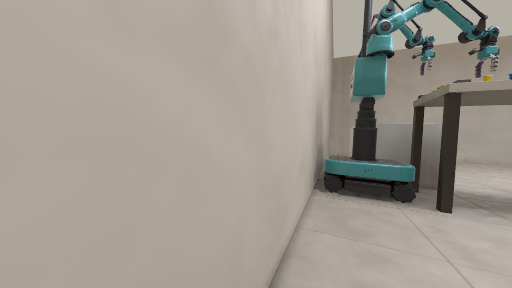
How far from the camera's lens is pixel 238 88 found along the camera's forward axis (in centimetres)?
27.7

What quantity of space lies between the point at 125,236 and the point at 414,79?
5.811 meters

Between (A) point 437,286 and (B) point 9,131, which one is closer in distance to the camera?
(B) point 9,131

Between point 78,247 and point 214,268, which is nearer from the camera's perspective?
point 78,247

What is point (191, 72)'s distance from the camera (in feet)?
0.612

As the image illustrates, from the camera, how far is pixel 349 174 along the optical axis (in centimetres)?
125.7

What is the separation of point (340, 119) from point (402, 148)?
137.83 inches

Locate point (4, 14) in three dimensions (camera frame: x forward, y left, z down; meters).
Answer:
(0.081, 0.113, -0.058)

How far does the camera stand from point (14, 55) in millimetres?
84

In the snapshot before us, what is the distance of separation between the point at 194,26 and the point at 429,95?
1.598m

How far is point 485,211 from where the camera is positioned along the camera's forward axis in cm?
106.4

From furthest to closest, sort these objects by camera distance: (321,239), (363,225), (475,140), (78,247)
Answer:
(475,140)
(363,225)
(321,239)
(78,247)

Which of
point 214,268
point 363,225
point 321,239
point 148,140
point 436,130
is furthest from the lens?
point 436,130

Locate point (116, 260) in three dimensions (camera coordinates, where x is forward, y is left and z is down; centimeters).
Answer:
(12.9, 9.9, 8.3)

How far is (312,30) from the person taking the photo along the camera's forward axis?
3.195 feet

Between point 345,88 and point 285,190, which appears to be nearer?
point 285,190

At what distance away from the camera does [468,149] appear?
153.56 inches

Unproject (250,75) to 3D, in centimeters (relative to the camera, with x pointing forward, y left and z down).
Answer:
(31.2, 0.9, -11.8)

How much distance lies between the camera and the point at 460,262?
59.6 centimetres

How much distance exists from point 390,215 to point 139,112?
1.210m

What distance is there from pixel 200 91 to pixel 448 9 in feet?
5.806

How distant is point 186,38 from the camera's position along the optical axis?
0.585 ft

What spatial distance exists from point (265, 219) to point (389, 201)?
115.3 centimetres
